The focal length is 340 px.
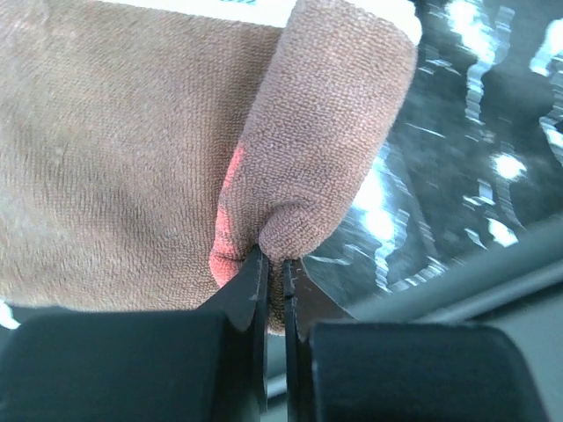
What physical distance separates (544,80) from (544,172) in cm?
4.1

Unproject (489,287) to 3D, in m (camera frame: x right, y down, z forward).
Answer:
(0.108, 0.038, 0.177)

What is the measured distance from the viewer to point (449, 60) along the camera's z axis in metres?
0.139

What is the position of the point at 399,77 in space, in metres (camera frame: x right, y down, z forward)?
(0.038, -0.045, 0.112)

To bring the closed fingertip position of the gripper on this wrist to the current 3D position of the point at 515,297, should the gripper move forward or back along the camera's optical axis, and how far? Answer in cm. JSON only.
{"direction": "forward", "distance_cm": 2.9}

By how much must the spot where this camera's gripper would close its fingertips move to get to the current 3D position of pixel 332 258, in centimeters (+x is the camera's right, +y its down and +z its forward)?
(2.6, 0.2, 1.8)

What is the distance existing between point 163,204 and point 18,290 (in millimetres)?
84

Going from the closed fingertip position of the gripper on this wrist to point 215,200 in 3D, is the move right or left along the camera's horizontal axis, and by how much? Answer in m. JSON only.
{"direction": "left", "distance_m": 0.025}

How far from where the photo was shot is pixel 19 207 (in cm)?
14.1

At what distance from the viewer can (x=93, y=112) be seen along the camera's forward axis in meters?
0.131

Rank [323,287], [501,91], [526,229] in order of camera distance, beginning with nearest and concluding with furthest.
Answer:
[323,287] < [501,91] < [526,229]

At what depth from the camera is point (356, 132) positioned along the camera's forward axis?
112mm

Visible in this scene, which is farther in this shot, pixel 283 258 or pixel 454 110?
pixel 454 110

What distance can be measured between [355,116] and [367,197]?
54 mm

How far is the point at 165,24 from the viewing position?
12.4cm

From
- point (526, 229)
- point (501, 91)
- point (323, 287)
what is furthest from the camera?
point (526, 229)

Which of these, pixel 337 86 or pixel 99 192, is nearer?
pixel 337 86

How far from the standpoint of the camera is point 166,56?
12.6 cm

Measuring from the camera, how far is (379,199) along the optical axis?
15.8 centimetres

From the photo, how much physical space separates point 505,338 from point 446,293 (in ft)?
0.522

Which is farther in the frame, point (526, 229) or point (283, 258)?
point (526, 229)

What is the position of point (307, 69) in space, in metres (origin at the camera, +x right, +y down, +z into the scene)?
(0.008, -0.046, 0.108)

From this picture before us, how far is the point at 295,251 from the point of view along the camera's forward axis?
12.4 cm

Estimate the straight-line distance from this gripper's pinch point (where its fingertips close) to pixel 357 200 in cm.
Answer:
4.5

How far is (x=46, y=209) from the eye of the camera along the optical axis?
140mm

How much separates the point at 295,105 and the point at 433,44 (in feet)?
0.230

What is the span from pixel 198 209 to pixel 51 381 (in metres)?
0.112
